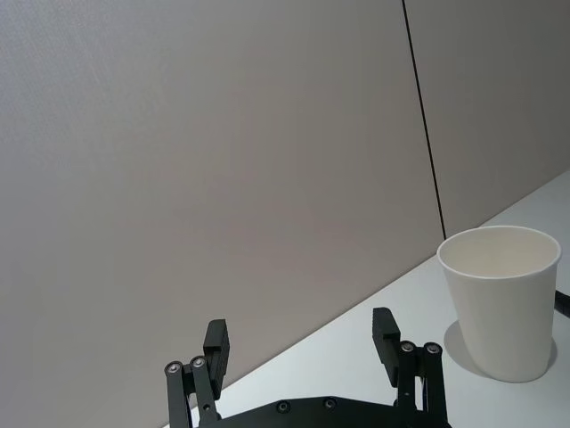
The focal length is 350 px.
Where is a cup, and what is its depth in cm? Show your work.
Position in the image: (500, 267)
Edge pixels: (486, 372), (502, 225)
Size in pixels = √((502 - 486)² + (372 - 225)²) = 148 px
Actual size ≈ 13.0 cm
Distance = focal length × actual size / size in pixels = 350 × 13.0 / 148 = 30.7 cm
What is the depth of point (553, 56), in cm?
57.6
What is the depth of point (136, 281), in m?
0.33
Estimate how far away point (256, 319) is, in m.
0.40
